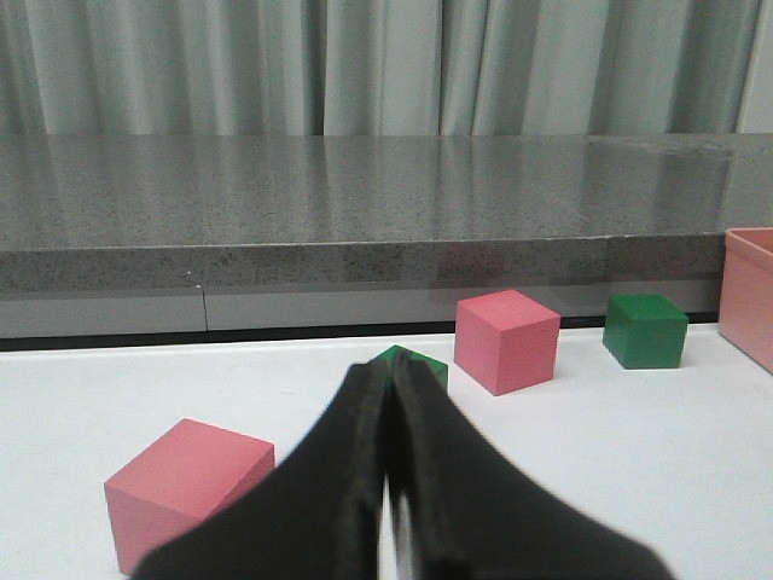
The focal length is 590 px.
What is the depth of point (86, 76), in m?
1.04
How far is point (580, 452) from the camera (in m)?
0.41
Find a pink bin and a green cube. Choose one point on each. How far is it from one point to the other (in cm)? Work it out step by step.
Pink bin: pixel (747, 284), depth ≈ 52.0 cm
Green cube: pixel (645, 329), depth ≈ 49.0 cm
Offset in the image plane ≈ 10.6 cm
Depth offset = 52.0 - 49.0 = 3.0 cm
Total distance = √(offset in the image plane² + depth offset²) = √(10.6² + 3.0²) = 11.0 cm
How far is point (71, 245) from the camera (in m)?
0.50
